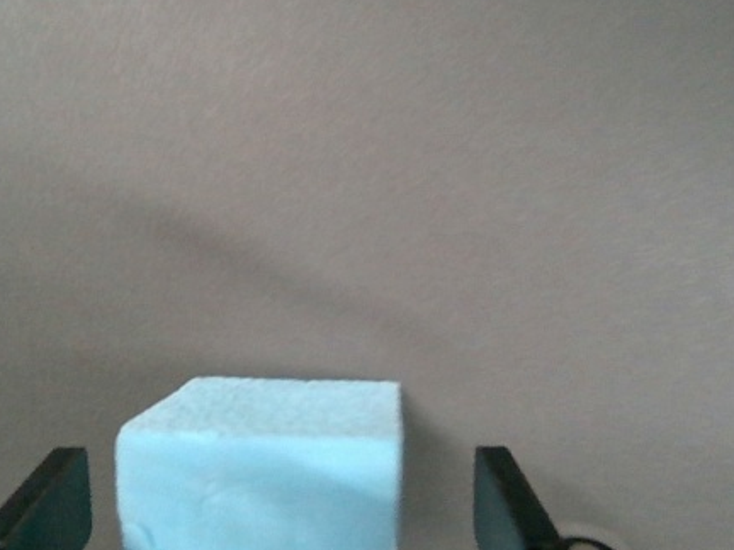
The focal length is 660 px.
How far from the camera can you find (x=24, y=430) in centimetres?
18.4

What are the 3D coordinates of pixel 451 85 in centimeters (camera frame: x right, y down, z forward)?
(2.3, -5.1, 17.8)

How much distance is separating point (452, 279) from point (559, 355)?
1.37 inches

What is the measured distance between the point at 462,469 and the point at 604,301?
59 millimetres

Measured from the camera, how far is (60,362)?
183mm

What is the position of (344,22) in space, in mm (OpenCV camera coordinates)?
(-6, -69, 177)

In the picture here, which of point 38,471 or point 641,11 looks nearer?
point 38,471

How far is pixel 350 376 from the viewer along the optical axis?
0.183 m

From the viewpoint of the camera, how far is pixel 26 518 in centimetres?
11.8

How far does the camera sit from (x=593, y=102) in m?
0.178

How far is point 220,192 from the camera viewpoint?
17.9 cm

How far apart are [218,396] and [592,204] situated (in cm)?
11.0

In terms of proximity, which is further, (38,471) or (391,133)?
(391,133)

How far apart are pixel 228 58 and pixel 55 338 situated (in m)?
0.094

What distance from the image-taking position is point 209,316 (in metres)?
0.180

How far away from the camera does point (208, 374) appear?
0.183 metres
